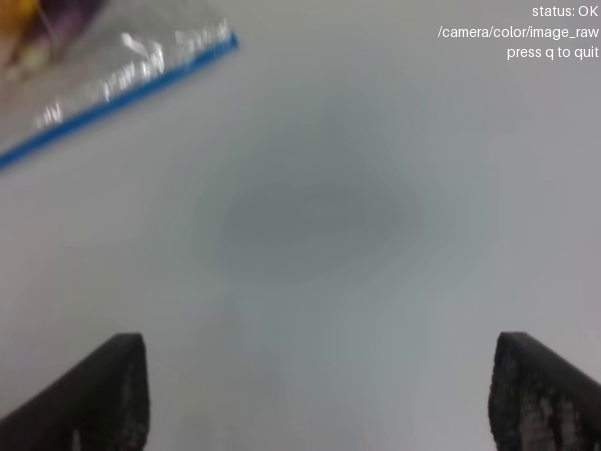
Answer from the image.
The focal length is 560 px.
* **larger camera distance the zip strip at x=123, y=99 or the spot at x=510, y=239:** the zip strip at x=123, y=99
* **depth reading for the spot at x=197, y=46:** 496 mm
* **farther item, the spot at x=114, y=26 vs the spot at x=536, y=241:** the spot at x=114, y=26
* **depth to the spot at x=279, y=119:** 456 mm
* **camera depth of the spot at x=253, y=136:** 448 mm
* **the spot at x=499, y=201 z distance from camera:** 415 mm
